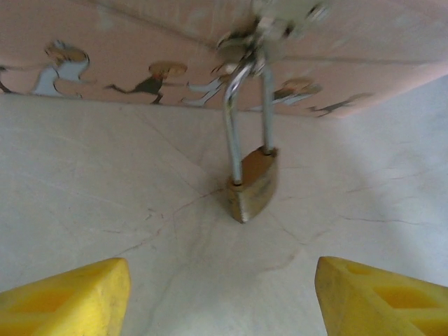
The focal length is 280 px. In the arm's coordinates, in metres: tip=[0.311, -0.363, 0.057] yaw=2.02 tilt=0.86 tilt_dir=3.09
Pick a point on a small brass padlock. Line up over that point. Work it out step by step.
Small brass padlock: at (252, 187)
Going straight down, the gripper lands at: (186, 267)
Error right in the picture ≈ 0.019 m
Error up in the picture ≈ 0.033 m
Picture right, in the arm's axes = (cos(yaw), sin(yaw)) = (cos(2.02), sin(2.02)) = (-0.434, 0.901)
Picture up, in the arm's axes = (-sin(yaw), cos(yaw)) = (-0.901, -0.434)
Move = error right * picture right + error up * picture up = 0.019 * (-0.434, 0.901) + 0.033 * (-0.901, -0.434) = (-0.038, 0.003) m
Goal = tip + move = (0.311, -0.363) + (-0.038, 0.003) = (0.273, -0.360) m
Length of the move = sqrt((-0.038)^2 + 0.003^2) = 0.038 m
Lined up to begin with (within 0.02 m)? 0.038 >= 0.02, so no
